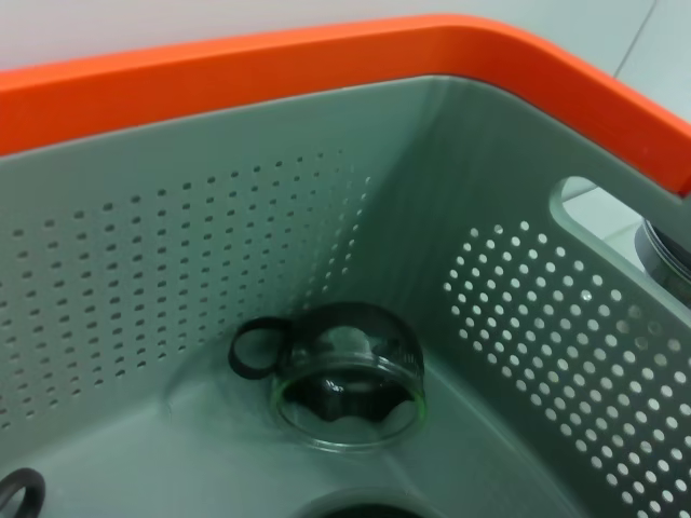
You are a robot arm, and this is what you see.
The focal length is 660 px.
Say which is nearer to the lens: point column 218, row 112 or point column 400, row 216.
Point column 218, row 112
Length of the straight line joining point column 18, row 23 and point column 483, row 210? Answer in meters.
0.209 m
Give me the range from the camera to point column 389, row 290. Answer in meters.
0.365 m
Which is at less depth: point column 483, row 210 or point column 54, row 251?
Point column 54, row 251
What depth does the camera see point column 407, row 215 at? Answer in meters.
0.331 m
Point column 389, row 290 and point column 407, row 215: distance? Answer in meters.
0.053 m
